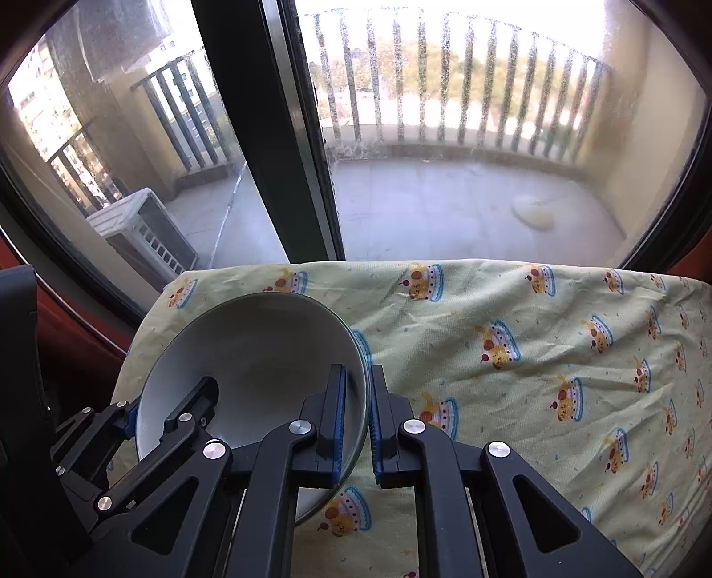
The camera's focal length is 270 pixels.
- does the camera sit more than 0.08 m from the surface at x=474, y=389
- yes
- which is deeper the surface at x=465, y=149 or the surface at x=289, y=285
- the surface at x=465, y=149
- I'd like to know which is nearer the camera: the surface at x=487, y=261 or the surface at x=168, y=111.
- the surface at x=487, y=261
- Next: the surface at x=540, y=274 or the surface at x=465, y=452, which is closer to the camera?
- the surface at x=465, y=452
